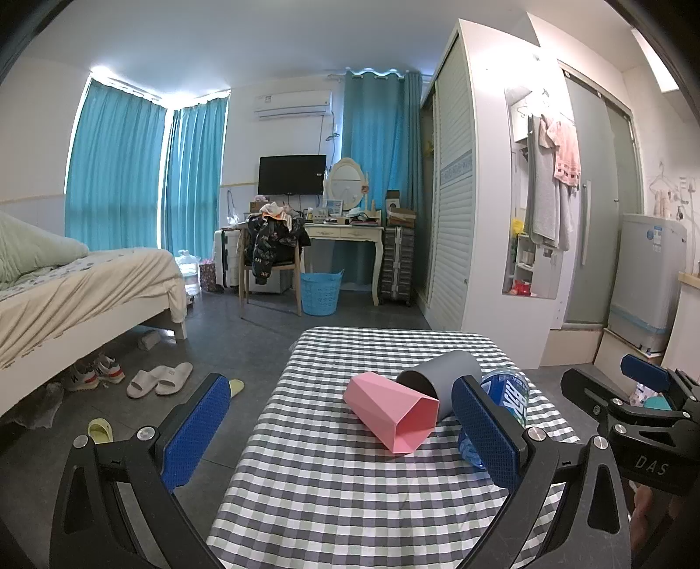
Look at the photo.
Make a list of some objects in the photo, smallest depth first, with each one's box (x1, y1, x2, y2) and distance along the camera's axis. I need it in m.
bed: [207, 327, 578, 568]; 0.201 m
pink hexagonal cup: [343, 372, 439, 454]; 0.230 m
blue chip canister: [458, 368, 529, 470]; 0.234 m
gray cylindrical cup: [396, 350, 482, 421]; 0.266 m
beige slipper: [126, 365, 170, 399]; 0.984 m
beige slipper: [155, 362, 193, 395]; 1.043 m
wooden chair: [238, 225, 302, 318]; 1.897 m
blue plastic basket: [301, 271, 344, 316]; 2.059 m
white air conditioner: [254, 91, 332, 119]; 2.348 m
gray suitcase: [380, 227, 415, 306]; 2.391 m
gray suitcase: [214, 228, 240, 288]; 2.517 m
white oval mirror: [327, 158, 365, 210]; 2.553 m
black monitor: [258, 155, 327, 195]; 2.597 m

